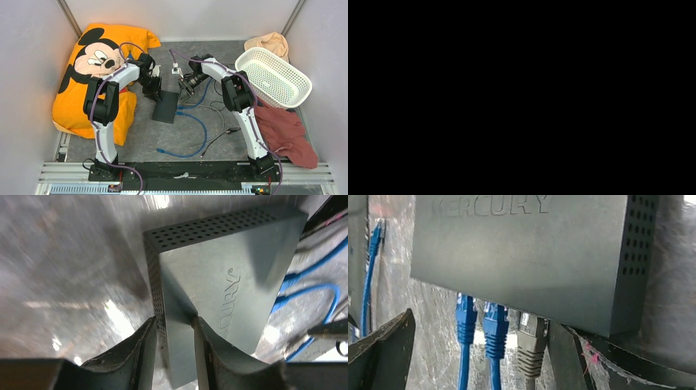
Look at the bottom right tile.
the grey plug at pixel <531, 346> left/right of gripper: right
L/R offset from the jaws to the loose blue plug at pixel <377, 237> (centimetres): left by 11.7
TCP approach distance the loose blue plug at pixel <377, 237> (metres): 0.173
